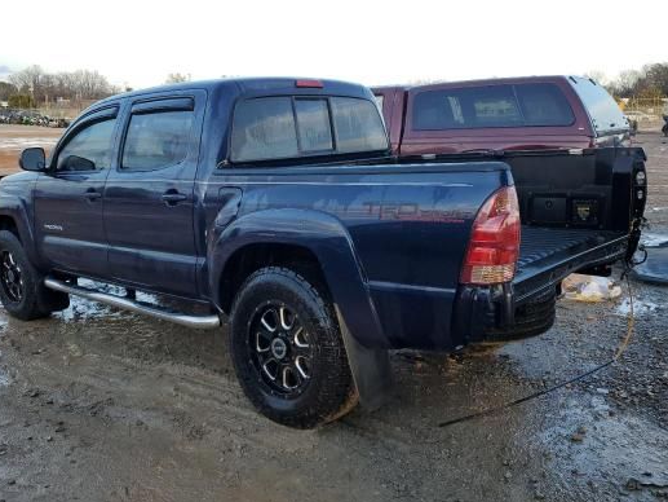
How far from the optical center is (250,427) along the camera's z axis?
3930mm

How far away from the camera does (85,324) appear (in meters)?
5.90

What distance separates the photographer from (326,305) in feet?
12.0

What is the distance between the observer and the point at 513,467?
3.46 metres

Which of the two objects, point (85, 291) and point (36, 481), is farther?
point (85, 291)

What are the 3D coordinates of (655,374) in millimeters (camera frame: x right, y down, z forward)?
(2136, 820, 4599)

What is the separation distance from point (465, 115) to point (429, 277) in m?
6.42

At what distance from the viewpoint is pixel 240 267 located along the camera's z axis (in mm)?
4120

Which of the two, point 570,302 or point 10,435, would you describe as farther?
point 570,302

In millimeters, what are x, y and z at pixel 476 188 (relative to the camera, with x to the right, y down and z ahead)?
(627, -276, 3051)

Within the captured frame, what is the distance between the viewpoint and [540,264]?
3862 mm

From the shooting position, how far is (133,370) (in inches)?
189

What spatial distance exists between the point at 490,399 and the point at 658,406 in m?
0.97

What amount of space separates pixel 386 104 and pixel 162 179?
5782 millimetres

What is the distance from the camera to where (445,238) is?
3119 mm

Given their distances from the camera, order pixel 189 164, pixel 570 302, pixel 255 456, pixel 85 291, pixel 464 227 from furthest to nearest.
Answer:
pixel 570 302 → pixel 85 291 → pixel 189 164 → pixel 255 456 → pixel 464 227

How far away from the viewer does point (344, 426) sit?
12.9 feet

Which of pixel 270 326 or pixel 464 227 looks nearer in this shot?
pixel 464 227

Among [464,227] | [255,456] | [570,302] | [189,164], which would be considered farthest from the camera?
[570,302]

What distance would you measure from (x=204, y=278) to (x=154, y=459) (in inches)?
46.0

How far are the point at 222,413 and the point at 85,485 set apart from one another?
3.20ft

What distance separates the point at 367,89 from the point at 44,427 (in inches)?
131

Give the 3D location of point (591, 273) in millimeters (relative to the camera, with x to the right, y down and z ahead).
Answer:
(1879, 166, 5063)
